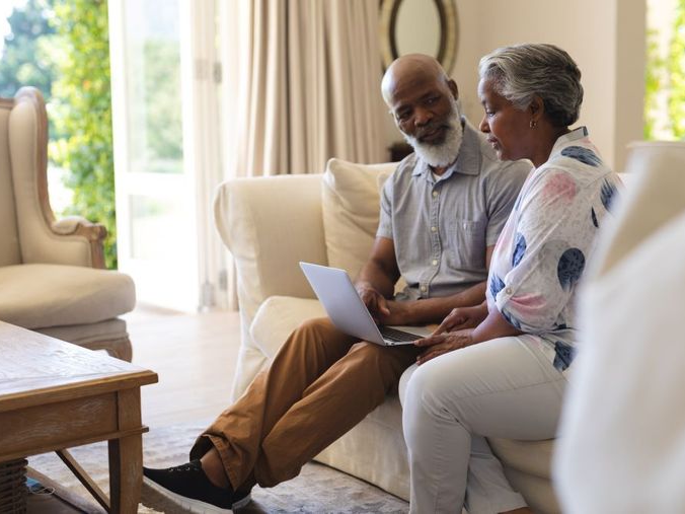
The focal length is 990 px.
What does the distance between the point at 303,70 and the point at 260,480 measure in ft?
10.9

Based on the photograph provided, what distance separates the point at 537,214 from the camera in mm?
1777

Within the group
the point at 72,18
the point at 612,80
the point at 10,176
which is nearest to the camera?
the point at 10,176

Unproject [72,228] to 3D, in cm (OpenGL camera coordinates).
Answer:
(-96, 10, -350)

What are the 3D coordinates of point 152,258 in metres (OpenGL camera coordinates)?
(-1.11, -0.01, -5.76)

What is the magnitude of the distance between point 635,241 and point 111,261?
267 inches

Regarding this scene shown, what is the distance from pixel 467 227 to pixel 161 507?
95cm

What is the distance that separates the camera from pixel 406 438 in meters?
1.93

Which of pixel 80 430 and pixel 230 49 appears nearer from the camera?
pixel 80 430

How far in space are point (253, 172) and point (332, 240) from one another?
2.35 metres

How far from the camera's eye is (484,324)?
76.8 inches

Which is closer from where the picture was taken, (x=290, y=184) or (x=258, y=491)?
(x=258, y=491)

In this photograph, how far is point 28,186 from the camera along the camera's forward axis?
363 centimetres

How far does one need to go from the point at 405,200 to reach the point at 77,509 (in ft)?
3.55

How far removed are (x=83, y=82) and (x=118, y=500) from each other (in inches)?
220

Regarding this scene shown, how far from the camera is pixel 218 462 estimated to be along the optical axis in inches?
83.7

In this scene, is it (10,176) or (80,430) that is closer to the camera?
(80,430)

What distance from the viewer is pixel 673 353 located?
545 millimetres

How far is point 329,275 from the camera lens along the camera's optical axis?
6.99ft

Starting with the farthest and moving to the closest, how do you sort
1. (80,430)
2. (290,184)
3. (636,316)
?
(290,184) → (80,430) → (636,316)

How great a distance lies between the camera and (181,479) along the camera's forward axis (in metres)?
2.08

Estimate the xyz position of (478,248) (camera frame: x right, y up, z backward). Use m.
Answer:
(0.33, 0.02, -2.36)

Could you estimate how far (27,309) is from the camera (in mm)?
2946
